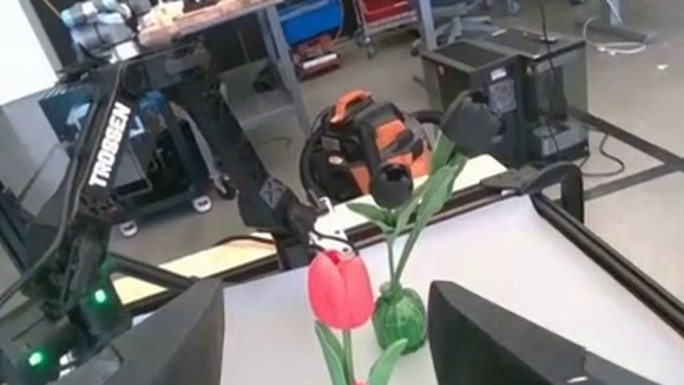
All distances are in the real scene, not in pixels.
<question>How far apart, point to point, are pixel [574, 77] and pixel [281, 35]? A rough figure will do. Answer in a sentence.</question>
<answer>I'd say 1.4 meters.</answer>
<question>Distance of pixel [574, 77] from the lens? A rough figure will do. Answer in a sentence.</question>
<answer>That's 2.4 meters.</answer>
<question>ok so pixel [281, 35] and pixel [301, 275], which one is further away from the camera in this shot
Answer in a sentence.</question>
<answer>My answer is pixel [281, 35].</answer>
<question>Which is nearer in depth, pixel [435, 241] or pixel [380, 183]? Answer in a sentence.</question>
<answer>Pixel [380, 183] is nearer.</answer>
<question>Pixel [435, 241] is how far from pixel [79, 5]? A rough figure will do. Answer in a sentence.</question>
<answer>The distance is about 2.4 meters.</answer>
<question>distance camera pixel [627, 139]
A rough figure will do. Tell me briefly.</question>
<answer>About 2.6 meters.</answer>
